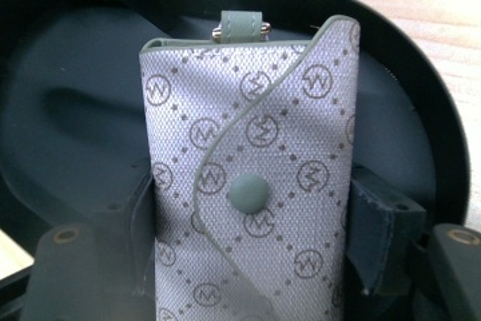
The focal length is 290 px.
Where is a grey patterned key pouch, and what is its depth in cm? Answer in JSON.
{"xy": [250, 96], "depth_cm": 7.3}
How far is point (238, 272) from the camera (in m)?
0.081
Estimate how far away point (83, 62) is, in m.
0.188
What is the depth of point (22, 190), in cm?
20.5
